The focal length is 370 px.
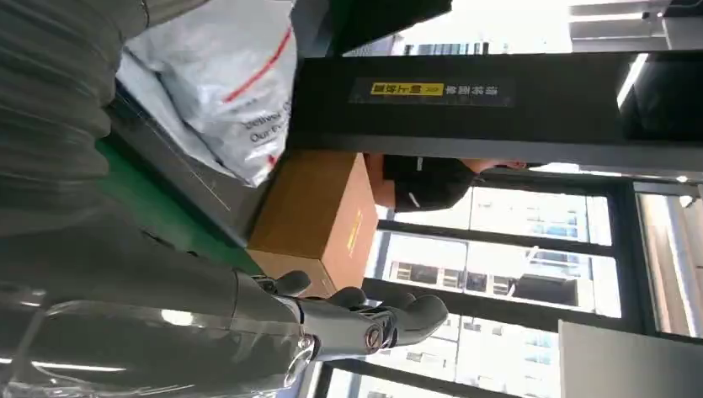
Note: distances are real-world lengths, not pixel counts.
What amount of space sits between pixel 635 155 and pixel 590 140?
49 millimetres

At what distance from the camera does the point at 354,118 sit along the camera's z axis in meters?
0.483

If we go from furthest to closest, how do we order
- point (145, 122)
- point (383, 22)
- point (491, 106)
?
point (383, 22), point (491, 106), point (145, 122)

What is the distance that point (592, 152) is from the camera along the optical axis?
1.310 ft

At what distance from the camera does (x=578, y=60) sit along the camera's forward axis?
0.447 meters

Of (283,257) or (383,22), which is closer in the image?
(283,257)

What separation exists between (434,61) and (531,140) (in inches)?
7.00

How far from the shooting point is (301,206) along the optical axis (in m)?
0.517

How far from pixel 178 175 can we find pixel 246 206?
0.133 m

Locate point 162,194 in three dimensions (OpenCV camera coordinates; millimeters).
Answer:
(-187, -4, 361)

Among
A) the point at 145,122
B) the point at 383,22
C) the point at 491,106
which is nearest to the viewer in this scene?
the point at 145,122

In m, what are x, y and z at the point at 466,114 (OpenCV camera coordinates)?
(0.140, -0.104, 0.446)

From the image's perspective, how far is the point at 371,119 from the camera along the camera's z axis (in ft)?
1.561

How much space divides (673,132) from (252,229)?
0.495 m

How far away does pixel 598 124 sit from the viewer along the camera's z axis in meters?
0.400

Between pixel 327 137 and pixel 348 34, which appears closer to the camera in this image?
pixel 327 137

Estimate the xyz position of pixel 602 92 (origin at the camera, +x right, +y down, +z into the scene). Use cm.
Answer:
(29.1, -12.3, 41.8)

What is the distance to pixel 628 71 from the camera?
42.4 cm

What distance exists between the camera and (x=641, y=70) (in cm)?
42.1

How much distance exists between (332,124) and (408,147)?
105 mm

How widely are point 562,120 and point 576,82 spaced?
0.199 ft

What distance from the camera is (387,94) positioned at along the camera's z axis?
1.607ft

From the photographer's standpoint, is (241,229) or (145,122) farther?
(241,229)
